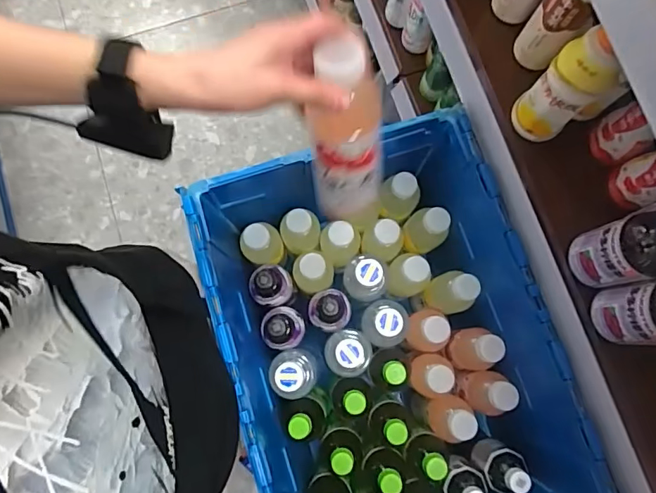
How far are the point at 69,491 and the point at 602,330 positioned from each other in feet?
1.866

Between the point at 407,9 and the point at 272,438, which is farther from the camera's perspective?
the point at 407,9

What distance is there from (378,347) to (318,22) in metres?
0.491

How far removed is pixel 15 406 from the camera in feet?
0.865

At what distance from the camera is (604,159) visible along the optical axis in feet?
2.062

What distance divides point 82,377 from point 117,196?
1238 millimetres

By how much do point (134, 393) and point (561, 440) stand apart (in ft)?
1.966

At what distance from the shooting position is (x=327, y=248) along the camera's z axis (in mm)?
796

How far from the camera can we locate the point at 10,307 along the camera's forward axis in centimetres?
26.0

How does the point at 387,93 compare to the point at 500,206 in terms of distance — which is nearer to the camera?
the point at 500,206

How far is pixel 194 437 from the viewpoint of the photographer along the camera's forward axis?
17.46 inches

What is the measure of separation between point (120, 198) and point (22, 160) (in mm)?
330

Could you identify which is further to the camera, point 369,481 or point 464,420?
point 369,481

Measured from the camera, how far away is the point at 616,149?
602 mm

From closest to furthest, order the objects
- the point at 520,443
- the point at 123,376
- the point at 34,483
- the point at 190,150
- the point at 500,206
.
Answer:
the point at 34,483
the point at 123,376
the point at 500,206
the point at 520,443
the point at 190,150

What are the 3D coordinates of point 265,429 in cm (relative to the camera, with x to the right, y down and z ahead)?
(-8.9, 26.2, 68.3)

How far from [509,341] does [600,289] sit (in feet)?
0.541

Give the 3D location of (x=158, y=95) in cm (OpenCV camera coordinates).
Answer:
(-12.3, -10.9, 34.5)

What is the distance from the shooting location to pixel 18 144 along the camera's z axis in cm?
145.9

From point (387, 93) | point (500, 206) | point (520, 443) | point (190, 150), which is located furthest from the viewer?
point (190, 150)

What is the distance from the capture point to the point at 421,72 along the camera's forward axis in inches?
38.99

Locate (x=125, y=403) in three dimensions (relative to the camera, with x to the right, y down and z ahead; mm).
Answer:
(-138, 107, 324)

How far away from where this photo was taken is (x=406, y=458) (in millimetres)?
708
